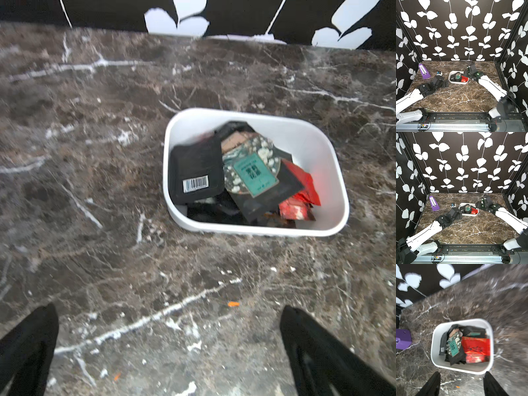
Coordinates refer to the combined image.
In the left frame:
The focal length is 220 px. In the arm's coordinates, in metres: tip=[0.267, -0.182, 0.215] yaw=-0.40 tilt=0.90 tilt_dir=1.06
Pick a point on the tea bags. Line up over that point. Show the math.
Tea bags: at (257, 175)
Where the gripper would land: (151, 306)
Offset right in the image ≈ 0.128 m
Offset up in the image ≈ 0.143 m
Image right, in the arm's axes = (cos(yaw), sin(yaw)) = (cos(-0.40), sin(-0.40)) = (0.921, -0.389)
Image up, in the arm's axes = (-sin(yaw), cos(yaw)) = (0.389, 0.921)
Move = offset right × image right + offset up × image up = 0.128 × (0.921, -0.389) + 0.143 × (0.389, 0.921) = (0.174, 0.082) m
Goal = tip + move = (0.267, -0.182) + (0.174, 0.082) = (0.441, -0.100) m
Length of the move = √(0.174² + 0.082²) = 0.192 m
Already lined up (within 0.02 m)? 0.192 ≥ 0.02, so no
